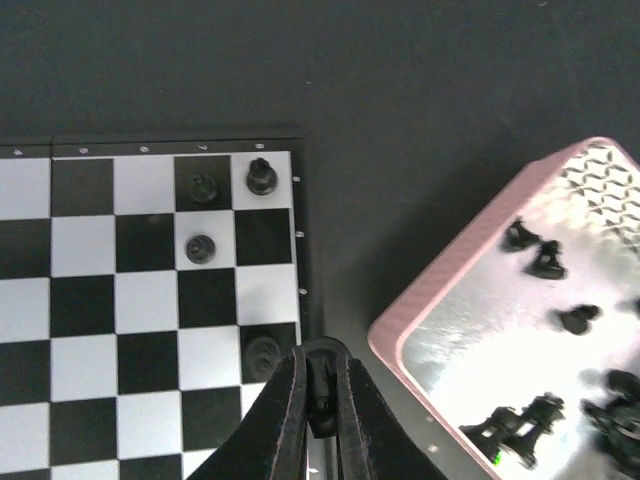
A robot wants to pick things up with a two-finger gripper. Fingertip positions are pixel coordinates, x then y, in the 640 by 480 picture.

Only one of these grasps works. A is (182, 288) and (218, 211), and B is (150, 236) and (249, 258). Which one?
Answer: B

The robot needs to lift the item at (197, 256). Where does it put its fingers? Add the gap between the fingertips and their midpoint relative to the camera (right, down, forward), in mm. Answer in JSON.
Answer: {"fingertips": [[156, 250], [243, 248]], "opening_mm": 46, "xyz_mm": [-65, 4, 211]}

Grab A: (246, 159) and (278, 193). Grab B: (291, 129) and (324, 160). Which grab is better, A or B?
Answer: A

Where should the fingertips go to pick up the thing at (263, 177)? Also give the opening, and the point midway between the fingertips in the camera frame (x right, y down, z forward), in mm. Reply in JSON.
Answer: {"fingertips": [[260, 208], [263, 150]], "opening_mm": 32, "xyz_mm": [-32, -35, 214]}

